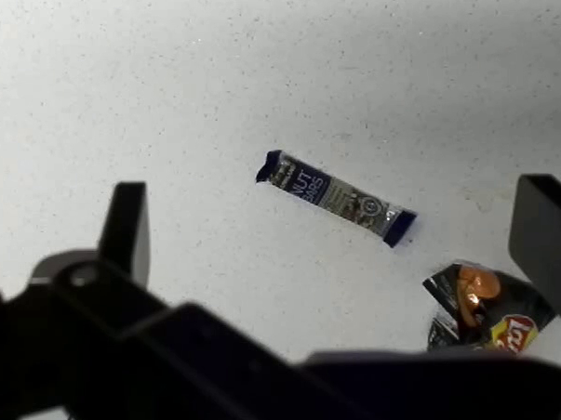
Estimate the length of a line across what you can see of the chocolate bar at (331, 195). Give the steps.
Physical size ≈ 16.5 cm
Edges: (264, 162), (406, 232)
Apparent size = √((406 - 264)² + (232 - 162)²) = 158 px
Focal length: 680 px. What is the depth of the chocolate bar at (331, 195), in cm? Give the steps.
Distance from the camera = focal length · physical size / apparent size = 680 · 16.5 / 158 = 71.0 cm
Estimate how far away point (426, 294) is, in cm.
73.9
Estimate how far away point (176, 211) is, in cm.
77.7
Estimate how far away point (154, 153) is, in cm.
75.5
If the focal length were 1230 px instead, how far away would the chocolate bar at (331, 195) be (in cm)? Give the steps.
Distance from the camera = focal length · physical size / apparent size = 1230 · 16.5 / 158 = 128.4 cm
